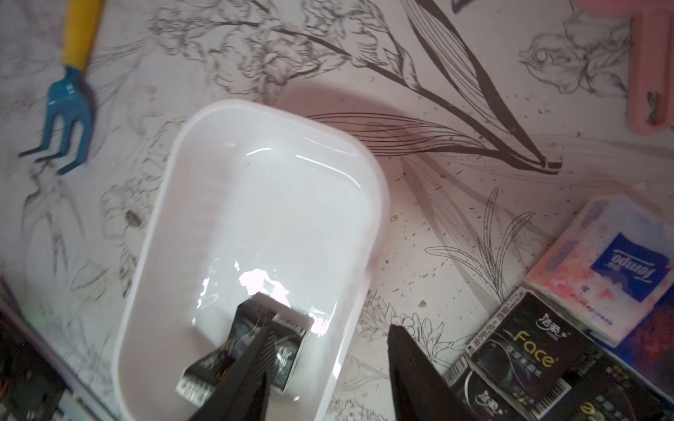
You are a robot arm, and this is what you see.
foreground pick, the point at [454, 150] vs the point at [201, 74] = The point at [454, 150]
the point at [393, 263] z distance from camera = 20.5 cm
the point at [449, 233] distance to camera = 19.6 cm
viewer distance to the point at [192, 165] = 19.4 cm
